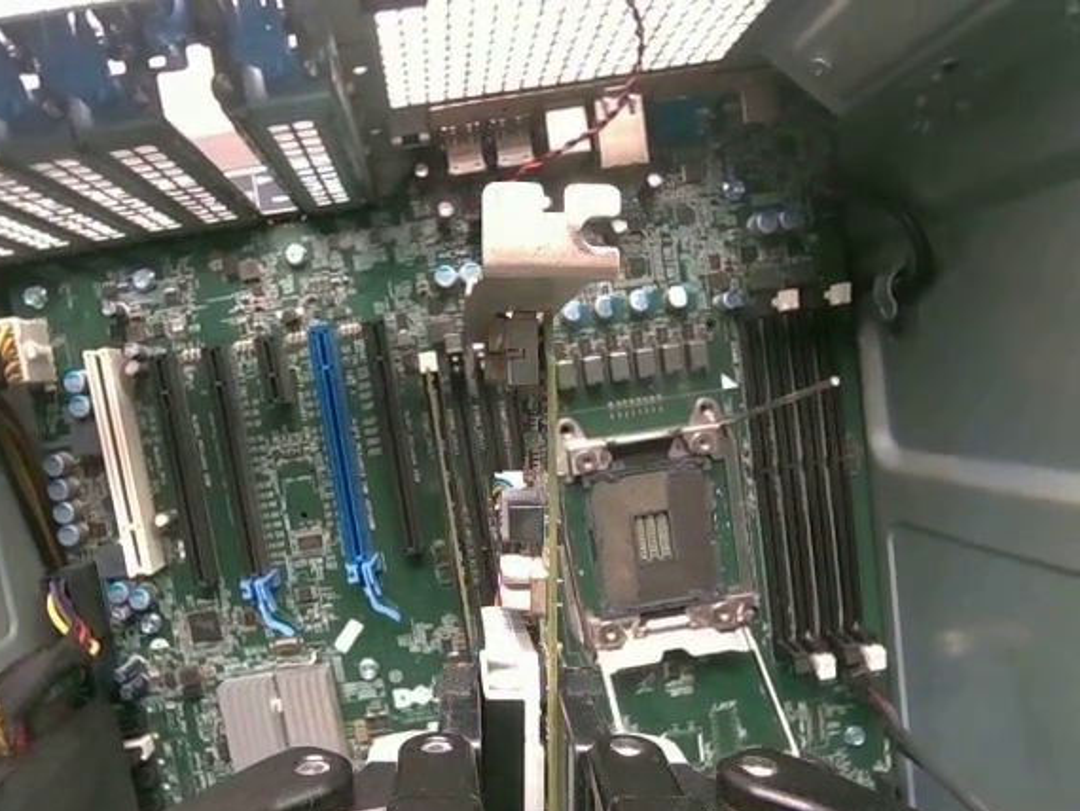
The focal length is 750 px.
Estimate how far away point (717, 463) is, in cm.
29.7
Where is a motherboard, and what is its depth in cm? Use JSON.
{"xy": [287, 450], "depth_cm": 29.0}
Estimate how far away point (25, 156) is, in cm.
18.2
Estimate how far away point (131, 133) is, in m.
0.179
